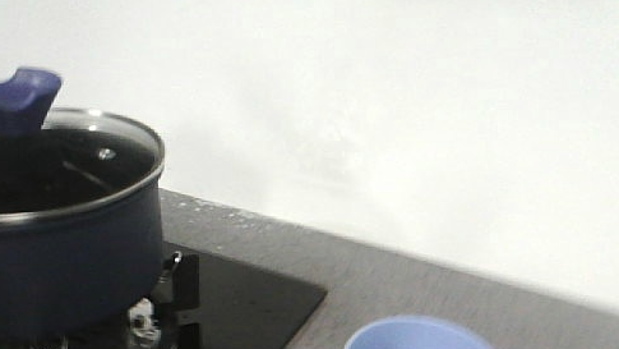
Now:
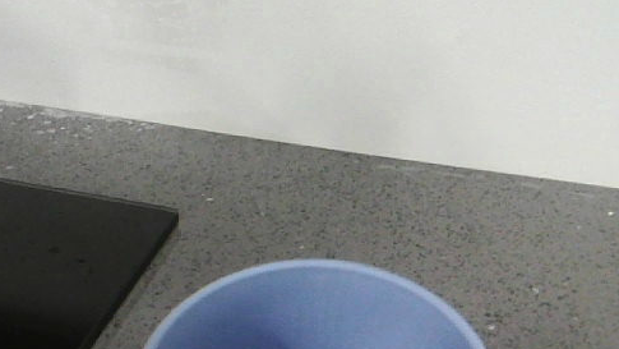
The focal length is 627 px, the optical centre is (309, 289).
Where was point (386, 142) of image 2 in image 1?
[471, 261]
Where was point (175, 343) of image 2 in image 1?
[355, 348]
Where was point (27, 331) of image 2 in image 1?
[237, 348]
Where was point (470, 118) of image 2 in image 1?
[532, 252]
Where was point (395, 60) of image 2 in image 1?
[483, 209]
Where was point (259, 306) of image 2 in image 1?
[394, 339]
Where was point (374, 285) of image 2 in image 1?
[455, 337]
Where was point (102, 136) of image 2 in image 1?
[277, 233]
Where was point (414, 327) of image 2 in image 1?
out of view
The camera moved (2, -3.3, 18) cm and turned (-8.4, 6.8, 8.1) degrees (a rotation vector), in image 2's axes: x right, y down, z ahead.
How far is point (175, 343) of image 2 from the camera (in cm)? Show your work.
Match in image 1: (355, 348)
Lens distortion: small
Without the rotation = (355, 348) rotated by (8.4, -6.8, -8.1) degrees = (282, 254)
Disparity in x = 282 - 175 = 107 px
Pixels from centre = 282 - 309 = -27 px
Depth = (focal length * move right - pixels from centre * move ahead) / disparity = (627 * 2 - (-27) * 18) / 107 = (1254 - (-486)) / 107 = 1740 / 107 = 16.3 cm
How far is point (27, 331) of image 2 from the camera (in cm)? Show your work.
Match in image 1: (237, 348)
Lens distortion: small
Without the rotation = (237, 348) rotated by (8.4, -6.8, -8.1) degrees = (164, 271)
Disparity in x = 164 - 27 = 137 px
Pixels from centre = 164 - 309 = -145 px
Depth = (focal length * move right - pixels from centre * move ahead) / disparity = (627 * 2 - (-145) * 18) / 137 = (1254 - (-2610)) / 137 = 3864 / 137 = 28.2 cm
